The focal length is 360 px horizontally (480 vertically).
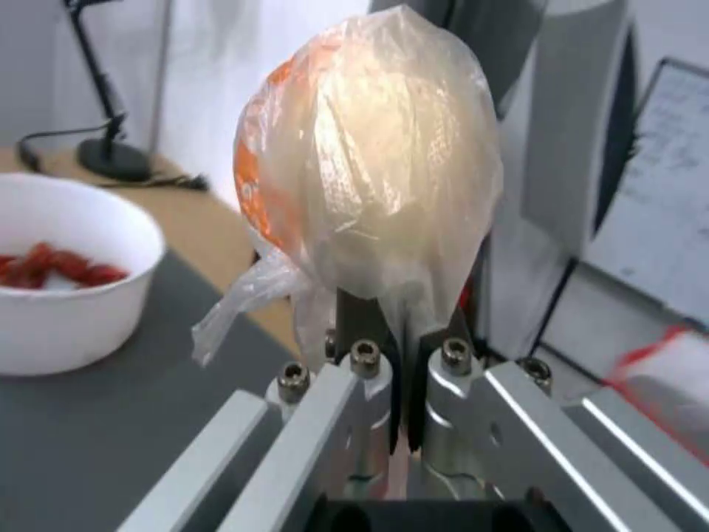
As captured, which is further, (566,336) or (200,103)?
(566,336)

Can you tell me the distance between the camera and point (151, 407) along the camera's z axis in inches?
16.56

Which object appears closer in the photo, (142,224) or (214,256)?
(142,224)

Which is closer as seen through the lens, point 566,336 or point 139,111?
point 139,111

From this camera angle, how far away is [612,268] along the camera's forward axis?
2247mm

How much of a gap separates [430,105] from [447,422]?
6.9 cm

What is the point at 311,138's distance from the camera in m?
0.113

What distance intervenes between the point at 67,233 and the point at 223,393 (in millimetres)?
290

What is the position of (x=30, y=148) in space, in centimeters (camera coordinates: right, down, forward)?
(-66.9, -18.3, 72.6)

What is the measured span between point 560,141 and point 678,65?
110.5cm

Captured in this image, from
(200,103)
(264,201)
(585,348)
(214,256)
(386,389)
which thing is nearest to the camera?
(386,389)

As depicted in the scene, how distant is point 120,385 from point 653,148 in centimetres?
264.2

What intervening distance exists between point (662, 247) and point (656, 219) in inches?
5.28

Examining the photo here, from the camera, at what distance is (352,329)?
0.338 feet

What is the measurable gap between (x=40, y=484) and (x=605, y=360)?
298.4 centimetres

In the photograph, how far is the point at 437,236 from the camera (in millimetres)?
109

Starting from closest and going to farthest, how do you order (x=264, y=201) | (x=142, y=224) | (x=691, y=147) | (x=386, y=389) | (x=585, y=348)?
(x=386, y=389) < (x=264, y=201) < (x=142, y=224) < (x=691, y=147) < (x=585, y=348)

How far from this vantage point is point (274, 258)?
0.491 ft

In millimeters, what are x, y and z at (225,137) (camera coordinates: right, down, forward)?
(-327, -242, 890)

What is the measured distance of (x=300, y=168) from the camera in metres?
0.115

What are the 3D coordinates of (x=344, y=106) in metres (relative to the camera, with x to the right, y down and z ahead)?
(-0.004, -0.037, 0.110)

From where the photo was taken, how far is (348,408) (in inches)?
3.06

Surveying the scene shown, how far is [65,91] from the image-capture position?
1.067m
